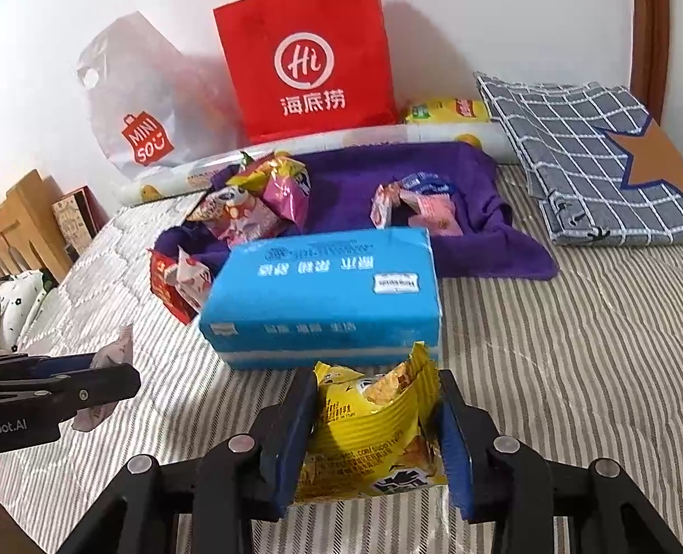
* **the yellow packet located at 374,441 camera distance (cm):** 9.0
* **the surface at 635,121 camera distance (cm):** 32.0
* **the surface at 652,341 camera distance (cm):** 18.8
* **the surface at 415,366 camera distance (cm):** 9.8
